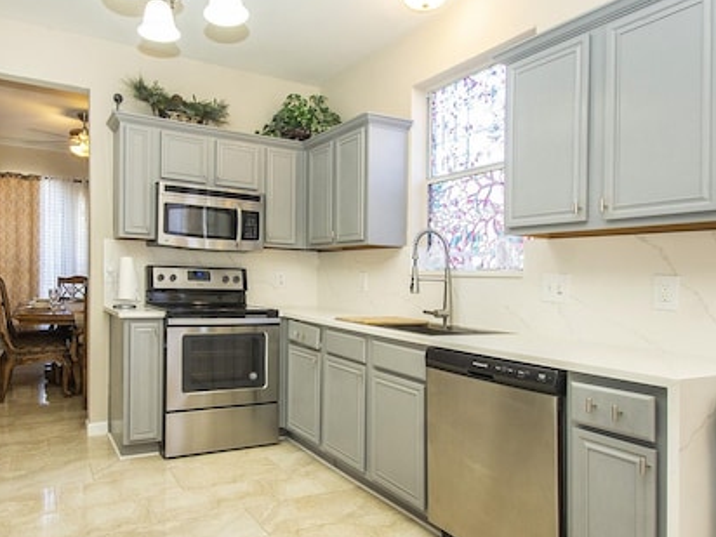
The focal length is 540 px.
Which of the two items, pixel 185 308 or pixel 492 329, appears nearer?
pixel 492 329

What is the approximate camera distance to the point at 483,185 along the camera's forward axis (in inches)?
126

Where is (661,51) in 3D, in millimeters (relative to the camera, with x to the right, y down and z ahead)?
(1013, -729, 1991)

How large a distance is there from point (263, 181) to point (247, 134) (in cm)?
36

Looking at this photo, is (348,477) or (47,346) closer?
(348,477)

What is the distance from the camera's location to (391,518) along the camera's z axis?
2.57m

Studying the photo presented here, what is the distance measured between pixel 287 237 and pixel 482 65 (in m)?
1.78

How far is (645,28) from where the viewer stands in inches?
80.2

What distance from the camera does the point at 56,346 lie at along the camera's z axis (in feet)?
15.2

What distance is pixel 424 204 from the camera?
3.63 m

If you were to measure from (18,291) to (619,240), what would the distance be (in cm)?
705

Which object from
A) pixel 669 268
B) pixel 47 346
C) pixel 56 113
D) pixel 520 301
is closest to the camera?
pixel 669 268

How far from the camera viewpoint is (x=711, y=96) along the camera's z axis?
1859 millimetres

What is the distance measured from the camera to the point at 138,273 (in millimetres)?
3813

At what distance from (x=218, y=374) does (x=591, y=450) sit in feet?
7.58

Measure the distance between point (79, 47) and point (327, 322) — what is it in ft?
8.75

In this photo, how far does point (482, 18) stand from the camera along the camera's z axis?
126 inches

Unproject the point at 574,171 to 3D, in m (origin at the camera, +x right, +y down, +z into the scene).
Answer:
(0.83, -0.37, 2.23)

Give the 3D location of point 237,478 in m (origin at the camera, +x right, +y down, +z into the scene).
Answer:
(-0.69, 1.20, 2.96)

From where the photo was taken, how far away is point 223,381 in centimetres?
341

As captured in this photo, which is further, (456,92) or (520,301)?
(456,92)

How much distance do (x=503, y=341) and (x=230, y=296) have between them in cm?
230

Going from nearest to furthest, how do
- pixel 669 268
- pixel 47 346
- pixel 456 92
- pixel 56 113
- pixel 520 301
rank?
pixel 669 268 → pixel 520 301 → pixel 456 92 → pixel 47 346 → pixel 56 113
